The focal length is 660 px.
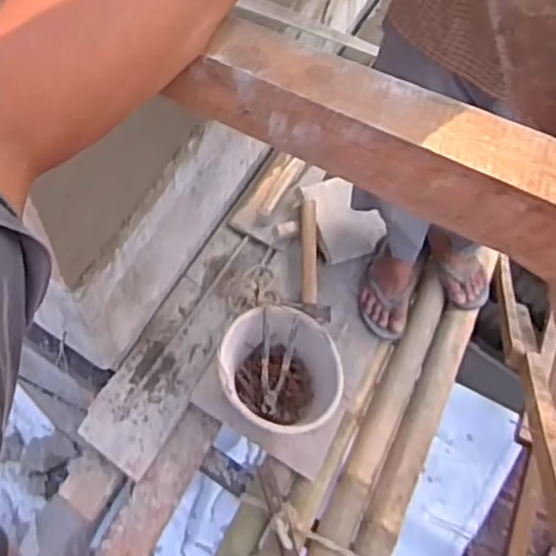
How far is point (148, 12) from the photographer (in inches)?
11.97

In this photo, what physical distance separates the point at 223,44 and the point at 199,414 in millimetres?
1318

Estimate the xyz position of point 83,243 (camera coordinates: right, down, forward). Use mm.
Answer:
(-316, -57, 1042)

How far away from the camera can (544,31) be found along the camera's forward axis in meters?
0.403

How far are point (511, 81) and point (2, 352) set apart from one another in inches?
14.14

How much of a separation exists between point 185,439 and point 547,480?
2.323 feet

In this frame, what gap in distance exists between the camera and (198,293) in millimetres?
1691

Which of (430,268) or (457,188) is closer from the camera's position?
(457,188)

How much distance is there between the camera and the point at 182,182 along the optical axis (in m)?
1.297

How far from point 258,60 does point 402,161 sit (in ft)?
0.303

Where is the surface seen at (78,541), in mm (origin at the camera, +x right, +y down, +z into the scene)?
(-636, 781, 2198)

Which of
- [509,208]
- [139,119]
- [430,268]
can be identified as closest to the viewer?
[509,208]

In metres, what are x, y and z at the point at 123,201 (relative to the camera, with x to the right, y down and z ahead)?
(-0.268, -0.133, 1.108)

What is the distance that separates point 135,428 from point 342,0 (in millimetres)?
1237

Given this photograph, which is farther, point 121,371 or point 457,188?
point 121,371

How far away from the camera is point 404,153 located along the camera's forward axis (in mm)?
338

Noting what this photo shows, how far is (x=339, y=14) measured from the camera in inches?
71.62

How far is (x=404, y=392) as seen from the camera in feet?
5.560

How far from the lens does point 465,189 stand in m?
0.339

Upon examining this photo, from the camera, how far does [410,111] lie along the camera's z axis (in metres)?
0.335

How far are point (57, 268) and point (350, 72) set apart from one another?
767mm

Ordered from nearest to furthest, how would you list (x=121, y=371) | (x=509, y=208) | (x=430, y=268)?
(x=509, y=208) < (x=121, y=371) < (x=430, y=268)
